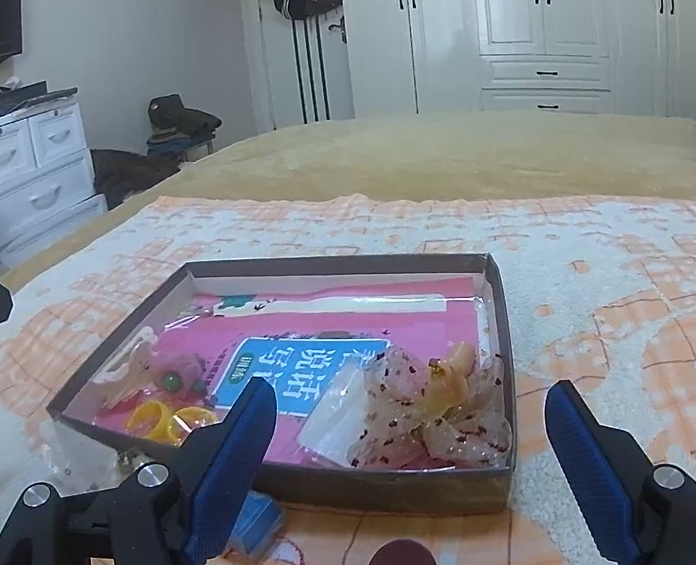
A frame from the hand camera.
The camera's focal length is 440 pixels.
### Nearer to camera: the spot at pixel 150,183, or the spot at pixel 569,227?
The spot at pixel 569,227.

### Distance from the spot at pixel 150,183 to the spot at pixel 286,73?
1943 millimeters.

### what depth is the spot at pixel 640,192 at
573 millimeters.

